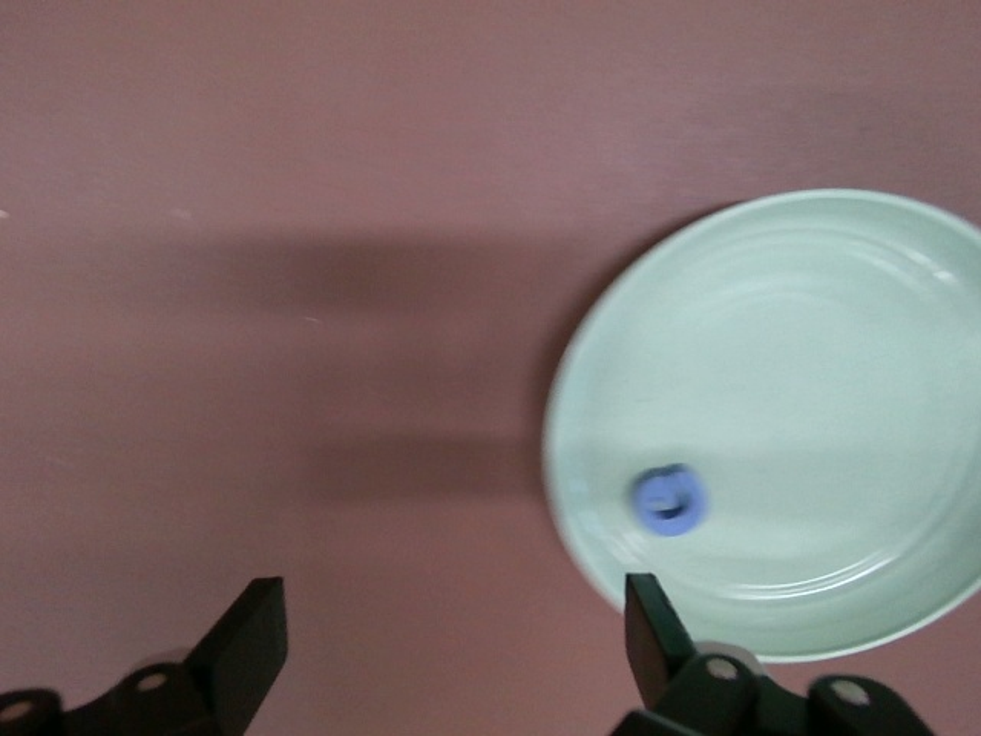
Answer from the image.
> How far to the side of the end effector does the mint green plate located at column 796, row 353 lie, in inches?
5 in right.
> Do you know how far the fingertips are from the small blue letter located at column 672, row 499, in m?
0.13 m.
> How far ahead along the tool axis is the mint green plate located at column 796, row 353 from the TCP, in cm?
9 cm.
